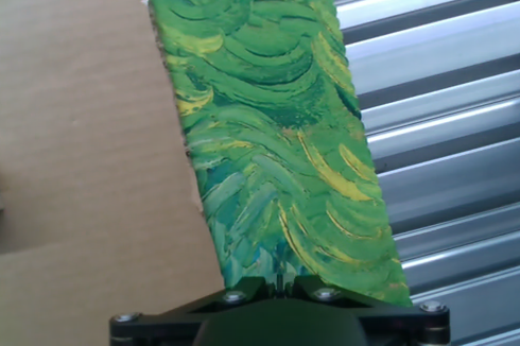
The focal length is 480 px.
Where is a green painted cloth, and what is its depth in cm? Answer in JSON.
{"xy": [246, 20], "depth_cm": 27.8}
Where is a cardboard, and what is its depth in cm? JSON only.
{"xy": [92, 251], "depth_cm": 27.1}
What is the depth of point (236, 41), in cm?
27.8
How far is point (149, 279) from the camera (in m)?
0.275
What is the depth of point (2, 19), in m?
0.263
